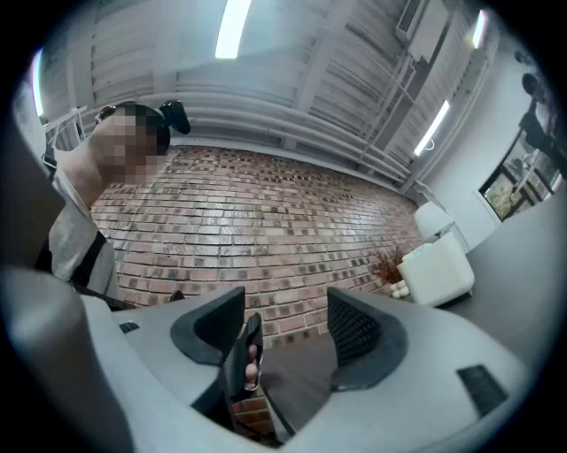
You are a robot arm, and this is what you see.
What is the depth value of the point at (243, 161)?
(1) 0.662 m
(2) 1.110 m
2
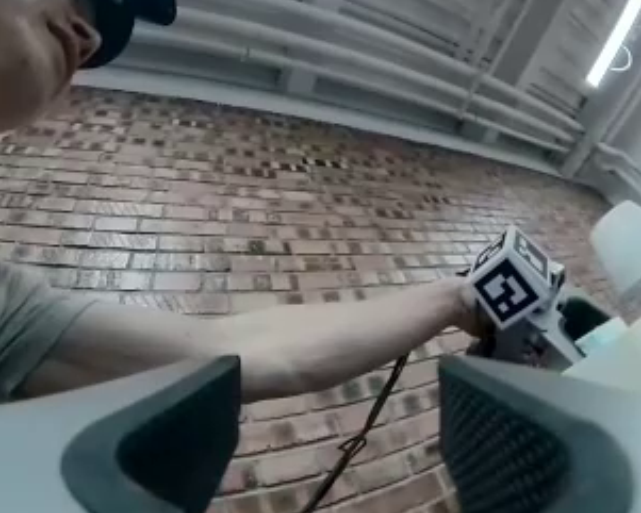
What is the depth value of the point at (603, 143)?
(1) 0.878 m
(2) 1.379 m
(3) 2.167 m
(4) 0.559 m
3
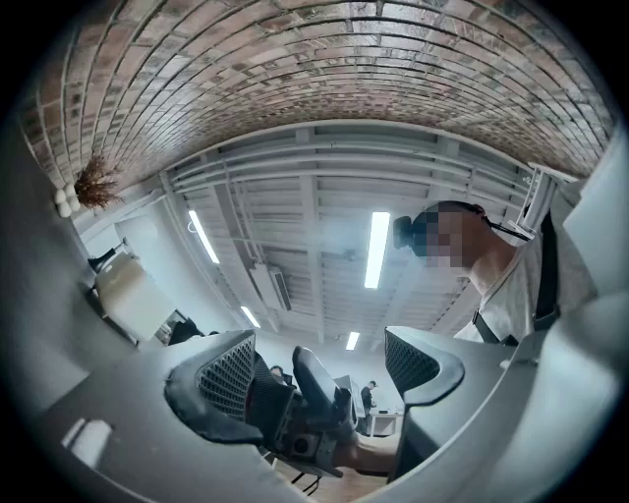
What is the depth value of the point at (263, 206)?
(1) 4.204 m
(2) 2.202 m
2
